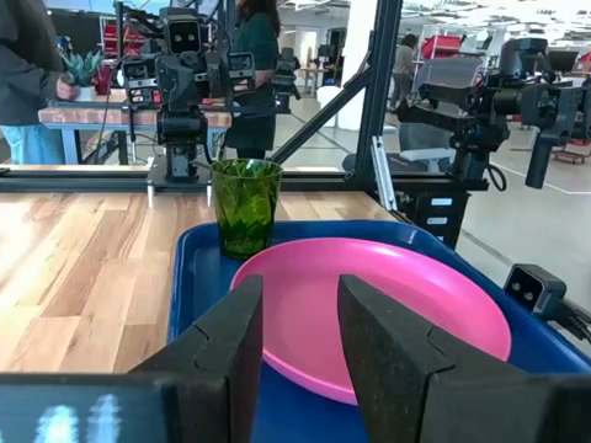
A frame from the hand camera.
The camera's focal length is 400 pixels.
[request] Need to know the nearer one: pixel x=221, y=262 or pixel x=8, y=368.
[reply] pixel x=8, y=368
[request] Need to know the nearer one: pixel x=469, y=320 or pixel x=65, y=357.
[reply] pixel x=65, y=357
[request] Need to know the nearer one: pixel x=431, y=347 or pixel x=296, y=145.
[reply] pixel x=431, y=347
[request] Give me the range from the camera to pixel x=585, y=153. [millimeters] Roughly is fine. Just the number.
[reply] 5017
[request] In the actual world, pixel x=65, y=357 is how far from pixel x=585, y=153, in millimeters? Roughly is fine. Just the number.
[reply] 6037
